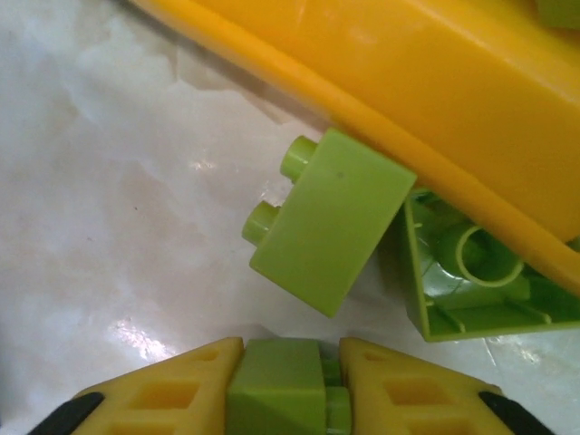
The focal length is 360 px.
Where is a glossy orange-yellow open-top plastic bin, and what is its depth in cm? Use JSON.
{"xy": [462, 88], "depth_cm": 5.4}
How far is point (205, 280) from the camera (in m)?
0.10
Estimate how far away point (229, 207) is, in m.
0.10
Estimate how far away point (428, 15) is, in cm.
5.1
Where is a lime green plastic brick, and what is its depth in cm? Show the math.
Position in the image: (314, 242)
Endpoints: (280, 285), (364, 145)
Apparent span = √((364 - 280)² + (285 - 145)²) = 163 px
Physical span ≈ 3.1 cm
Depth = focal length · physical span / apparent span = 360 · 3.1 / 163 = 6.8 cm
